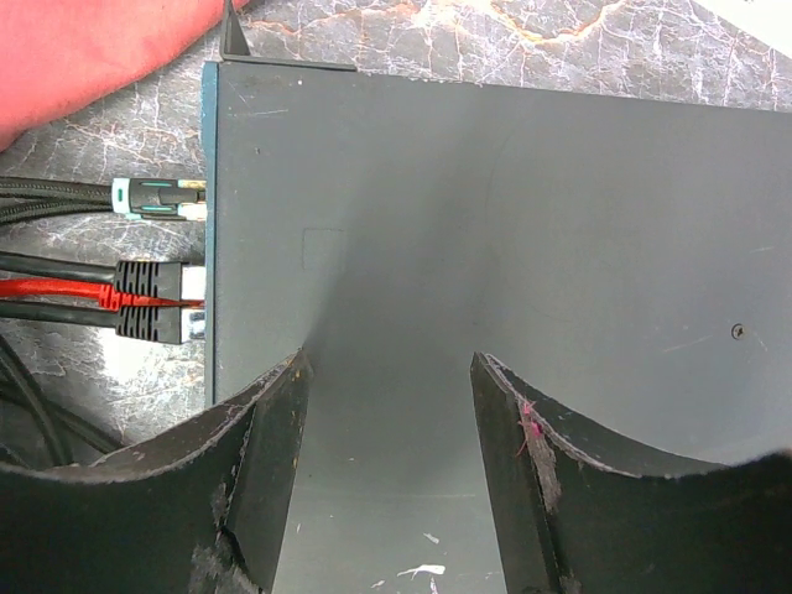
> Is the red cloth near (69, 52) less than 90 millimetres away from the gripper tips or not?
No.
